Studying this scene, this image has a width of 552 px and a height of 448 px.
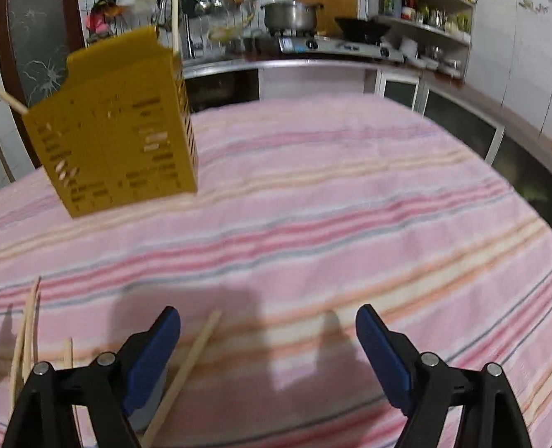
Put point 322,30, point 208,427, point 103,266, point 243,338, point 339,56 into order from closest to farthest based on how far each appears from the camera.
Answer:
point 208,427 → point 243,338 → point 103,266 → point 339,56 → point 322,30

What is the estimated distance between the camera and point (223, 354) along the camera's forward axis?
0.126 m

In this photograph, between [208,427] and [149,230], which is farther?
[149,230]

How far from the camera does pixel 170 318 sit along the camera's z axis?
99 mm

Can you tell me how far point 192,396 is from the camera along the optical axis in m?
0.107

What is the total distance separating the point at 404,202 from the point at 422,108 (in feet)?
4.307

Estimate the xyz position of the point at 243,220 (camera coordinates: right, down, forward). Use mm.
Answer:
(-25, -3, 199)

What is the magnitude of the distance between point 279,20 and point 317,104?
0.874 m

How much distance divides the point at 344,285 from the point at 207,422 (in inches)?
4.56

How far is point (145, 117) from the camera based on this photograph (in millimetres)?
173

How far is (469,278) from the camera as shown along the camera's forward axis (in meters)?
0.150

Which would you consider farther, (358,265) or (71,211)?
(71,211)

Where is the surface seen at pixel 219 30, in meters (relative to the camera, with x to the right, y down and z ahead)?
(-0.288, -1.046, 1.053)

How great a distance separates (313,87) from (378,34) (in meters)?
0.553

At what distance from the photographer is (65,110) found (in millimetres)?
140

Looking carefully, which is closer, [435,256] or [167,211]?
[435,256]

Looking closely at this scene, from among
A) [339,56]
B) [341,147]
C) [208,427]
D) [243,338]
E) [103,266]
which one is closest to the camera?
[208,427]

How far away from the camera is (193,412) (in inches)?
3.96

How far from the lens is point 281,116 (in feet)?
1.112

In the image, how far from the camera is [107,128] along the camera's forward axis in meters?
0.167

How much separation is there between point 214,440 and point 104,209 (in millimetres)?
228

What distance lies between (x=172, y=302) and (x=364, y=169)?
0.708ft

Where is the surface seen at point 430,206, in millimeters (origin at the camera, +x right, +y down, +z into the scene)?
(145, -18, 206)
